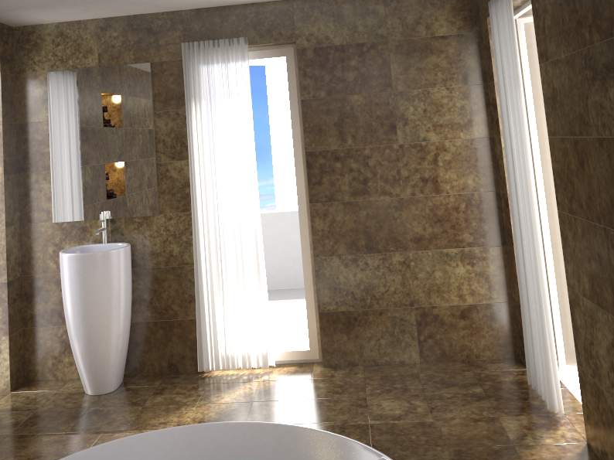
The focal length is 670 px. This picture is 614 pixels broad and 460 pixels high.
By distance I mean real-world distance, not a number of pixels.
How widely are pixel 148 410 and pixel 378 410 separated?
4.43 feet

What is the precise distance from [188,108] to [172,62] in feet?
1.18

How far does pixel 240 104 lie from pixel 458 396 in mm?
2218

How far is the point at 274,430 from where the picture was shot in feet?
11.2

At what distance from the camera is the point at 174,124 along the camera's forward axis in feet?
15.2

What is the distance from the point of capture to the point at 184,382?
185 inches

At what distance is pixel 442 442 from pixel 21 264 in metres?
3.09

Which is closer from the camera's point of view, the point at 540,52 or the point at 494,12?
the point at 540,52

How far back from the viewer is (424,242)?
4654 mm

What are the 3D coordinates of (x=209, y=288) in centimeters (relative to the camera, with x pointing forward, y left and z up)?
(472, 66, -38)

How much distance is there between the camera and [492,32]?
395 centimetres

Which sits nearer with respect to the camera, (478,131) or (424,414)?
(424,414)

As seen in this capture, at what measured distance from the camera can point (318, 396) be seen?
4307 millimetres

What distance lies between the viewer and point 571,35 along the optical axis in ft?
9.15

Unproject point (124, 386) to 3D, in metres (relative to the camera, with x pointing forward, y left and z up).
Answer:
(4.71, 1.20, -0.99)

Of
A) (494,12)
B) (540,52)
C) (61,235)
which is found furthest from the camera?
(61,235)

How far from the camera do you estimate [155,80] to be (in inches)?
181

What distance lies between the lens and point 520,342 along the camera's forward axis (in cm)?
464

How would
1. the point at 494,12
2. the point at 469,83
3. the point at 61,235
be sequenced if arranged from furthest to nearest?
the point at 61,235 → the point at 469,83 → the point at 494,12

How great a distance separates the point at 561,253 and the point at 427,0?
183 cm

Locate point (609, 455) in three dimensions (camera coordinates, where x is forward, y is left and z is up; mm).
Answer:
(3226, -1276, -917)

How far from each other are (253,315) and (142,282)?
2.63ft
